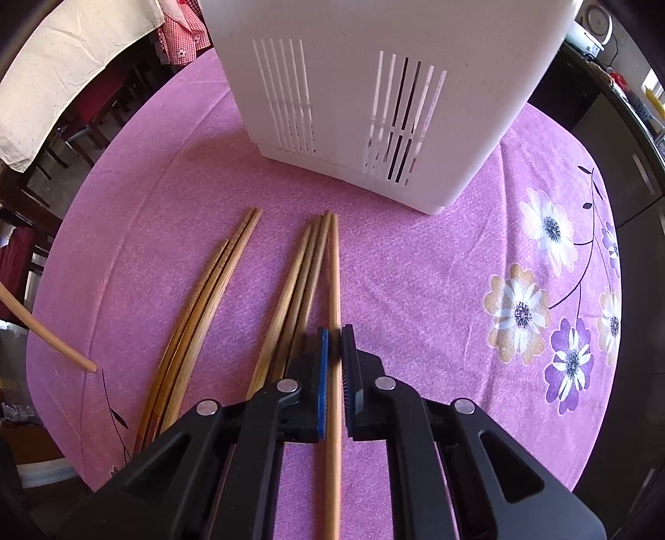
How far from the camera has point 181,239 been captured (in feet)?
0.487

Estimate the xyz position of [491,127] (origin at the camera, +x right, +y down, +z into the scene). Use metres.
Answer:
(0.060, -0.054, 0.070)

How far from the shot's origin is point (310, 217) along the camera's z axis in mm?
149

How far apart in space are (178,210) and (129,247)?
0.051 m

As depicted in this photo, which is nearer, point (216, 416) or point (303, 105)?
point (216, 416)

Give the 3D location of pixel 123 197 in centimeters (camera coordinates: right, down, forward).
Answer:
(-18.2, -6.8, 16.3)

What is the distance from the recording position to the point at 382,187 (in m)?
0.141

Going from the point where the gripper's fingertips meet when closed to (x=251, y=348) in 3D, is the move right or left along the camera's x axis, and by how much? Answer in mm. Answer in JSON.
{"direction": "left", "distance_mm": 44}

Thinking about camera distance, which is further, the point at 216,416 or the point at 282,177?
the point at 282,177

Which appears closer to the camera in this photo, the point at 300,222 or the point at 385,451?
the point at 385,451

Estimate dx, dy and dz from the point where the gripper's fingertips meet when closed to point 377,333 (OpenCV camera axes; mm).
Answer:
(24, -6, 1)

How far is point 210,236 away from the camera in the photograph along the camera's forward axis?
5.84 inches

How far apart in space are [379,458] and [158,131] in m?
0.325

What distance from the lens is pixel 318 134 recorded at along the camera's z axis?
0.120 m

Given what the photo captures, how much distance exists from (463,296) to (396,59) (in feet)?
0.409

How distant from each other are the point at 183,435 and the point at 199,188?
0.524ft

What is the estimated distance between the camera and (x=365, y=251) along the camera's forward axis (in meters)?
0.143

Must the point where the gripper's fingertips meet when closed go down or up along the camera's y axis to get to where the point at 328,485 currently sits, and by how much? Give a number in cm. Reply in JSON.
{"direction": "down", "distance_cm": 8.0}

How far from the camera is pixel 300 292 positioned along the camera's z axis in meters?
0.136

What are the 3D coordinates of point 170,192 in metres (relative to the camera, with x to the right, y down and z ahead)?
(-0.121, -0.062, 0.160)

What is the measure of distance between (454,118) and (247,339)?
14.3 centimetres

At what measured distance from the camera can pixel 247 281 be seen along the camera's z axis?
0.457 ft

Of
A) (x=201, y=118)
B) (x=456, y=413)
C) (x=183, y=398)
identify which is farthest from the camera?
(x=201, y=118)

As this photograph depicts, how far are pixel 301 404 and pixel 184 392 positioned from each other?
9.4 cm

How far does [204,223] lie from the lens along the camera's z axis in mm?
151

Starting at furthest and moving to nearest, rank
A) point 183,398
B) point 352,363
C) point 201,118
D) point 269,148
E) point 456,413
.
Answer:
1. point 201,118
2. point 269,148
3. point 183,398
4. point 352,363
5. point 456,413

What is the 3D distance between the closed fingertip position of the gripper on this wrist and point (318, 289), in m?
0.031
